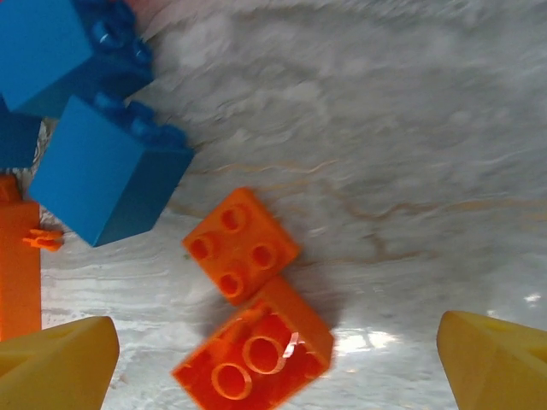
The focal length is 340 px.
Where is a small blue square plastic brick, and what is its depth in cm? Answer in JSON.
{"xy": [113, 166], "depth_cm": 10.2}
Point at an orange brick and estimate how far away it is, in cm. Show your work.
Location: (240, 245)
Edges: (211, 213), (268, 278)
Apparent span = √((268 - 211)² + (278 - 213)²) = 86 px
Actual span ≈ 3.1 cm
Distance from the camera = focal length · actual span / apparent span = 340 · 3.1 / 86 = 12.3 cm
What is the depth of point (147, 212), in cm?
12.5
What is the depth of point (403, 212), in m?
0.112
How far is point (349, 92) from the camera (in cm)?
11.2
